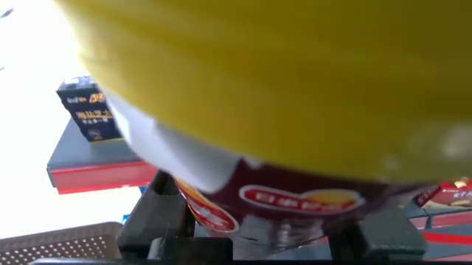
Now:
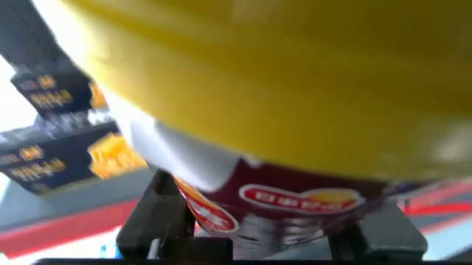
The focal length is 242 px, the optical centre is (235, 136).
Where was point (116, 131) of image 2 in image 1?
hidden
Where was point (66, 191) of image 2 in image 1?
[114, 141]
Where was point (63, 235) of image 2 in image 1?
[106, 179]
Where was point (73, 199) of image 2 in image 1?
[119, 149]
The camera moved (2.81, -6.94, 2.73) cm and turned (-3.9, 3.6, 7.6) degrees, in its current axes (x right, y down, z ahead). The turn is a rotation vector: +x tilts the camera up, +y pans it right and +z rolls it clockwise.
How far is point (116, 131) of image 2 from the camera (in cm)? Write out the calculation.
In image 1: hidden, so can't triangulate
Estimated depth ≈ 30.2 cm
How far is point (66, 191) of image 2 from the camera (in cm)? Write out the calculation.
In image 1: (114, 141)
Lens distortion: small
Without the rotation = (114, 141) rotated by (3.9, -3.6, -7.6) degrees = (95, 142)
Shift in y = 142 − 191 = -49 px
Pixels from centre = 142 − 136 = 6 px
Depth = (focal length × move down − pixels from centre × move ahead) / shift = (242 × (-6.94) − 6 × 2.73) / (-49) = (-1679.48 − 16.38) / (-49) = -1695.86 / (-49) = 34.6 cm
